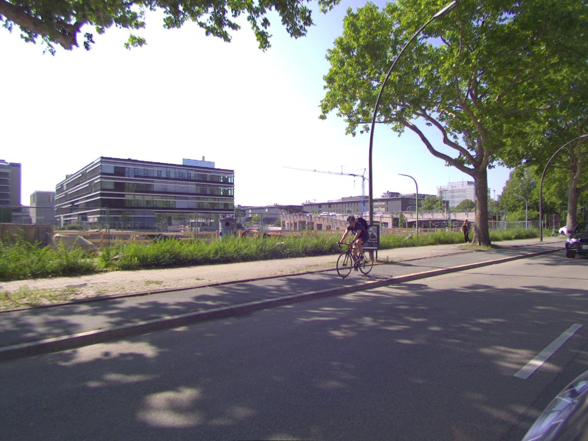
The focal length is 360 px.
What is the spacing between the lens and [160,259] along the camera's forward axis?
1157 centimetres

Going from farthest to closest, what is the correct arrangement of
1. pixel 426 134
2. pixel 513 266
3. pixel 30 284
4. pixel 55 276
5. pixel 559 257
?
pixel 426 134
pixel 559 257
pixel 513 266
pixel 55 276
pixel 30 284

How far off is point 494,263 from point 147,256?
1316 centimetres

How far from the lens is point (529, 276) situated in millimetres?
11140

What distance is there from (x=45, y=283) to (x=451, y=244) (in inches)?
876

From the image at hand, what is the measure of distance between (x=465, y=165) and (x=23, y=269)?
22686 mm

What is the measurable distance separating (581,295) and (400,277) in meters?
3.90

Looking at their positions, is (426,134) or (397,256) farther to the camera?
(426,134)

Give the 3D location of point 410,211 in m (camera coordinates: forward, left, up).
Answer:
(75.36, -23.51, 1.83)

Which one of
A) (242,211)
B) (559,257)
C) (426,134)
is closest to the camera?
(242,211)

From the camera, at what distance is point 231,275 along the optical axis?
962 cm

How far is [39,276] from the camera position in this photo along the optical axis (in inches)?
361

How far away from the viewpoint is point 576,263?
582 inches

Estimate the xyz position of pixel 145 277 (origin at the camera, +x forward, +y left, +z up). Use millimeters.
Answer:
(9031, 3756, -1382)

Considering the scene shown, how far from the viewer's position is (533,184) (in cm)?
7165

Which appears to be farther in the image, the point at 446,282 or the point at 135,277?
the point at 446,282

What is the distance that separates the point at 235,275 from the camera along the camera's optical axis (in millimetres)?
9440

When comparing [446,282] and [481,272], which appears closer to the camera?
[446,282]

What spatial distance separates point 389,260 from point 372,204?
2.14 metres

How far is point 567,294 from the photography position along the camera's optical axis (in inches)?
316

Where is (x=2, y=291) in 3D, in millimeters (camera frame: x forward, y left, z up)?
(6786, 5659, -1320)

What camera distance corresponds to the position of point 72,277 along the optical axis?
29.7 ft

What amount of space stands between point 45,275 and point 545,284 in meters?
12.8
